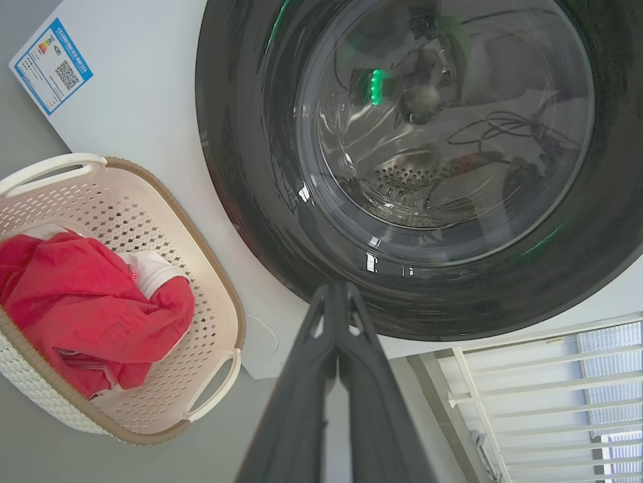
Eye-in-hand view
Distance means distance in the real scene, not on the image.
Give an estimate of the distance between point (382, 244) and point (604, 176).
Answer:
23.1 cm.
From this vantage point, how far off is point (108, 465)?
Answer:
38.6 cm.
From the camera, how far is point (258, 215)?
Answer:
36.3 cm.
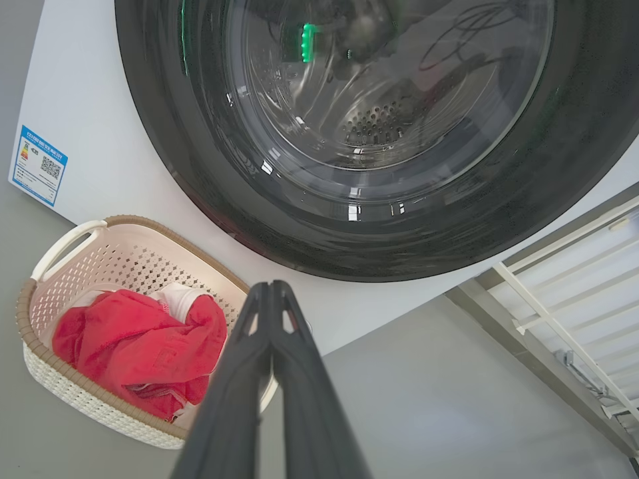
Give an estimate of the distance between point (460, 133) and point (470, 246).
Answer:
12.0 cm.
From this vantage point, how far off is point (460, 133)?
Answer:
34.1 cm.
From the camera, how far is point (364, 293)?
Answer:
47.4 cm.
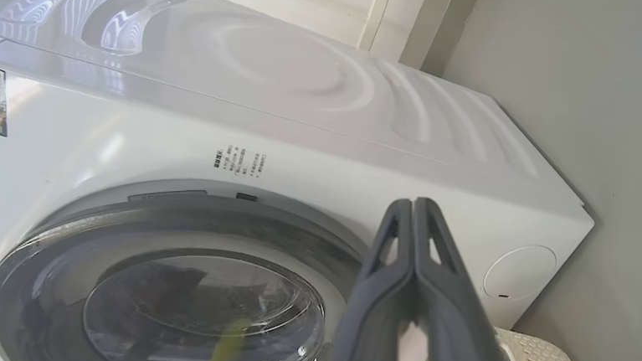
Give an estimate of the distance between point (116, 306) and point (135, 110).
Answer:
29.5 cm.
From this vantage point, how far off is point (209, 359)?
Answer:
64.5 cm.
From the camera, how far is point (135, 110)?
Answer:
39.0 cm.
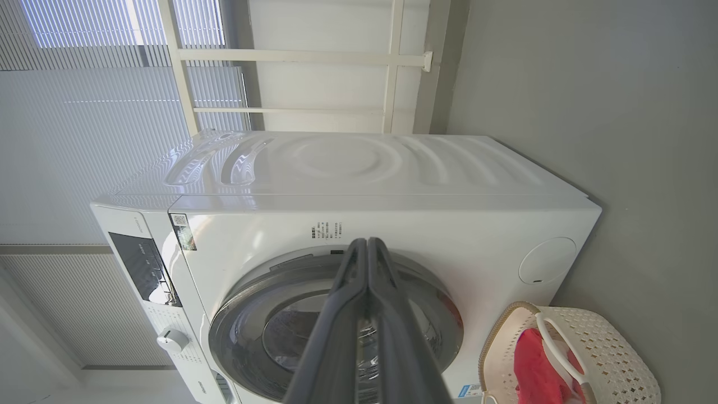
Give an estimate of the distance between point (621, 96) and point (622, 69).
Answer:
4.0 cm.
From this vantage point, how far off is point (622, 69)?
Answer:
40.2 cm.
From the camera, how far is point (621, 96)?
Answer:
40.6 cm.
